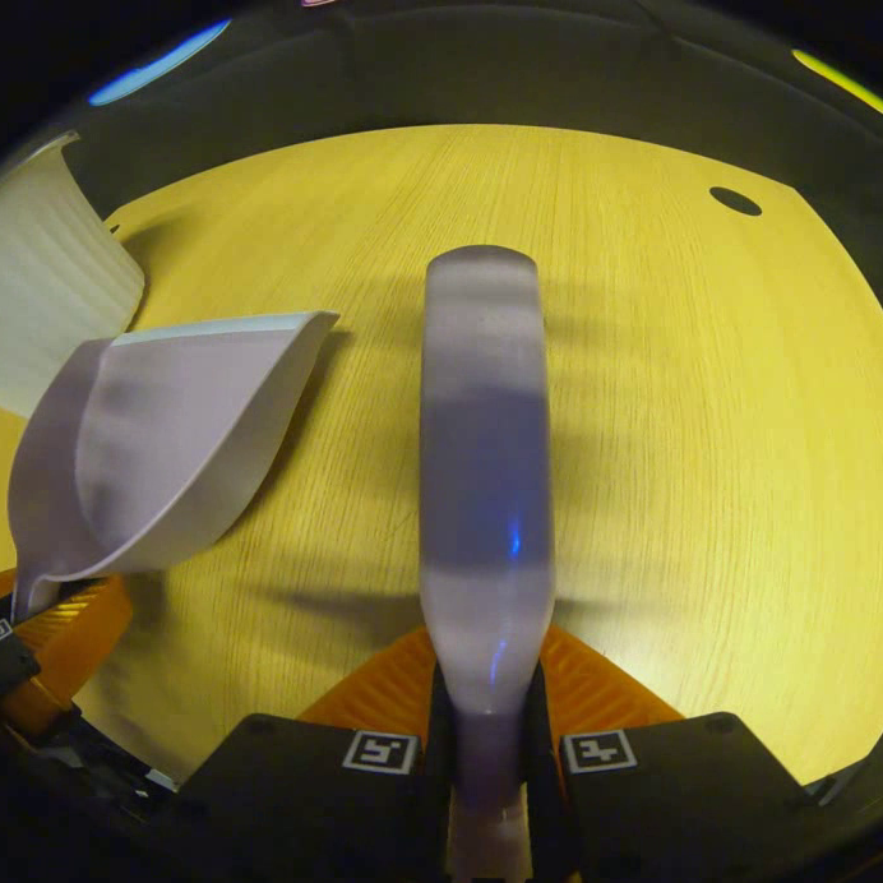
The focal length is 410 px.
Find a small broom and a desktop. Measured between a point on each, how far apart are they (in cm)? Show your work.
Small broom: at (485, 472), depth: about 9.7 cm
Desktop: at (745, 447), depth: about 16.6 cm
Gap in the image plane: about 12.8 cm
Depth gap = 16.6 - 9.7 = 6.9 cm
Straight-line distance = sqrt(gap in the image plane^2 + depth gap^2) = sqrt(12.8^2 + 6.9^2) = 14.5 cm
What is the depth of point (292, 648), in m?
0.152
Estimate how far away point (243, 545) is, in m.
0.164
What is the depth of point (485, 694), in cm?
8.9
